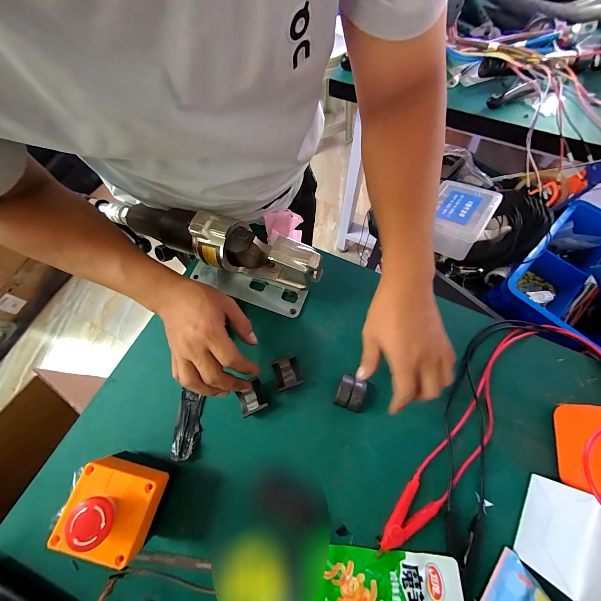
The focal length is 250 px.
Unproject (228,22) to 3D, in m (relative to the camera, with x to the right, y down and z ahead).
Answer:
(-0.044, -0.170, 0.155)

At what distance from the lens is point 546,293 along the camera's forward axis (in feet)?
1.666

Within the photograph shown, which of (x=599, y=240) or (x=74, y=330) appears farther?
(x=74, y=330)

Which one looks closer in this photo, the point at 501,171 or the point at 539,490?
the point at 539,490

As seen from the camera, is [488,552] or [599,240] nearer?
[488,552]

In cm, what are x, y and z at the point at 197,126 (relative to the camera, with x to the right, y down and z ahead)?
(-8.2, -13.8, 20.1)

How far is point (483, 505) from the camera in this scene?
29.0 centimetres

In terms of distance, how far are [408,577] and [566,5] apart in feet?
3.771

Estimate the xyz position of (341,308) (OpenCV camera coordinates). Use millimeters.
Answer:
(62, 12, 383)

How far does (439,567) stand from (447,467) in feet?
0.304

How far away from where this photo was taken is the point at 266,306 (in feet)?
1.262

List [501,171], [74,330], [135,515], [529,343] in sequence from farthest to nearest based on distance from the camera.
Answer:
[74,330], [501,171], [529,343], [135,515]

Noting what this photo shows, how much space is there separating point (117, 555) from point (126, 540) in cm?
1.3

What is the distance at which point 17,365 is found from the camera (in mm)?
1204

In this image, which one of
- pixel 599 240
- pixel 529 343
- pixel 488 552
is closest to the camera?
pixel 488 552

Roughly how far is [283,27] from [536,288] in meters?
0.659

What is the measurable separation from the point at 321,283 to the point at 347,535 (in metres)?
0.311

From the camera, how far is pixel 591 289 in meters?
0.475

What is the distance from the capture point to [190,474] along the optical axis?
314 millimetres

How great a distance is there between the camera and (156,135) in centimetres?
19.3

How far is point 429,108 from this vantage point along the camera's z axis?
0.809 feet

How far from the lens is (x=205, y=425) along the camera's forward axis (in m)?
0.332

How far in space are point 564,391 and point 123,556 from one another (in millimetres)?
532
